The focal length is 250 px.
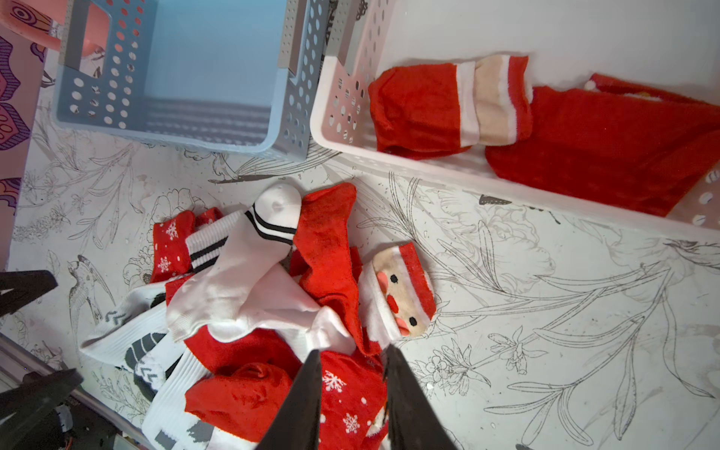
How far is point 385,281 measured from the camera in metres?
0.238

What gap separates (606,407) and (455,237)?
173mm

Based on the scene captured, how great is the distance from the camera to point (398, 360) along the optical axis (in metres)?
0.085

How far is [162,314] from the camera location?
0.285m

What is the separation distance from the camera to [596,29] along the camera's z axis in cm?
21.5

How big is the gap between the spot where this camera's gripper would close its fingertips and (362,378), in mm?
163

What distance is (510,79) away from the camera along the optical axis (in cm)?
21.9

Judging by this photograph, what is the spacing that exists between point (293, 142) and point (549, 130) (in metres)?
0.225

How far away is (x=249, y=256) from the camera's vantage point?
24.8 centimetres

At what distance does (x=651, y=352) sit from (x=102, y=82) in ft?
2.027

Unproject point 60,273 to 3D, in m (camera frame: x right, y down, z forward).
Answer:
(-0.462, 0.080, 0.399)

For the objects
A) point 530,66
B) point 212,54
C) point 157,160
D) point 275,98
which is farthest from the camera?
point 157,160

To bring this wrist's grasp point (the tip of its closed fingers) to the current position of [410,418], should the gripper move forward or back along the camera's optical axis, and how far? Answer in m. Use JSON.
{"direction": "back", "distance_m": 0.031}

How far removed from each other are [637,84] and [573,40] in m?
0.060

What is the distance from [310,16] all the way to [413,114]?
0.136 m

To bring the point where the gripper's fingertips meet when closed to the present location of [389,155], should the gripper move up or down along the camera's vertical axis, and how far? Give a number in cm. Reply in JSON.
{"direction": "up", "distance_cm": 9.3}

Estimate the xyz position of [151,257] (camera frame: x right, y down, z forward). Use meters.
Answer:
(-0.278, 0.048, 0.349)

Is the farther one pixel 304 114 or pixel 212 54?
pixel 212 54

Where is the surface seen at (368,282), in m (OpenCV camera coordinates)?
(0.015, 0.056, 0.243)

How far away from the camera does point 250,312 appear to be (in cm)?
20.9

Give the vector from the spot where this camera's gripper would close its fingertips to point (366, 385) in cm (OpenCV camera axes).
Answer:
(1.2, 9.3, 14.0)

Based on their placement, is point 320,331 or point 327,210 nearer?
point 320,331

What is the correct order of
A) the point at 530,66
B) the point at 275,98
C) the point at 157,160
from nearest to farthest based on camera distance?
the point at 275,98 → the point at 530,66 → the point at 157,160

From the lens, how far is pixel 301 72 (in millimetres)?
242

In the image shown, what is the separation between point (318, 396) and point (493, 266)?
0.206m

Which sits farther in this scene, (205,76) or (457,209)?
(205,76)

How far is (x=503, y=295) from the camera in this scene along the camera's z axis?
231mm
